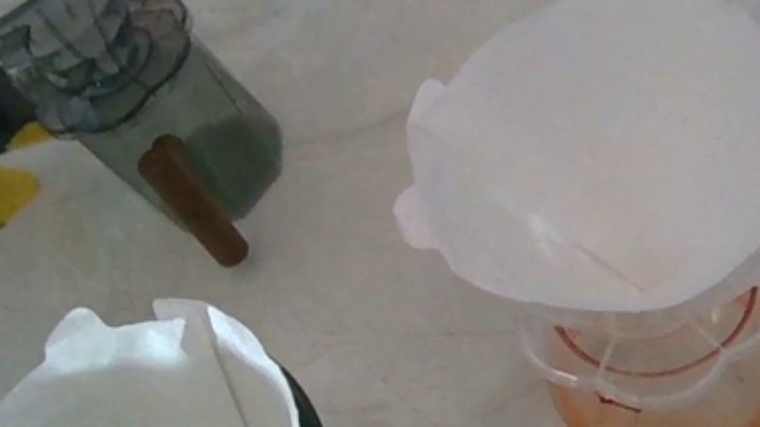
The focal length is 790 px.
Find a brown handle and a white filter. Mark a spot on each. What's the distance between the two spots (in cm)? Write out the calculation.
Brown handle: at (163, 167), depth ≈ 38.3 cm
White filter: at (622, 149), depth ≈ 23.0 cm
Difference in the image plane ≈ 19.6 cm
Depth difference = 38.3 - 23.0 = 15.3 cm
Distance = sqrt(difference in the image plane^2 + depth difference^2) = sqrt(19.6^2 + 15.3^2) = 24.9 cm
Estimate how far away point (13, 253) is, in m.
0.52
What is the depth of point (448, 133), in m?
0.22
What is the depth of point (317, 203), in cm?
46.1
